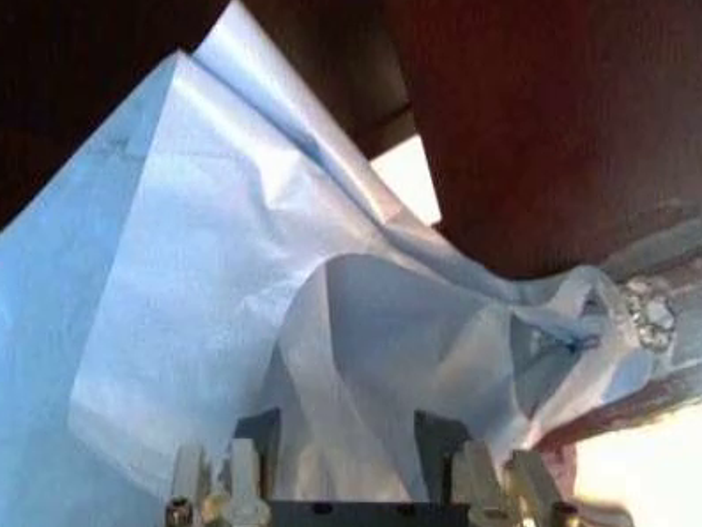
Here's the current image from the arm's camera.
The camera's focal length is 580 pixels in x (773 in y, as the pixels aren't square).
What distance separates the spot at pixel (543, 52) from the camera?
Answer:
29.6 centimetres.
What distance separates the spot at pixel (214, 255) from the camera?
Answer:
23.6 centimetres.
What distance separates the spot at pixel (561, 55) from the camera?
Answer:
29.4 centimetres.
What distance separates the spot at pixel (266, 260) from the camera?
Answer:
23.9 centimetres.
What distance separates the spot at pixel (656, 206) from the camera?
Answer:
28.1 centimetres.
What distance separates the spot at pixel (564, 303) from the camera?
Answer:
24.4 centimetres.
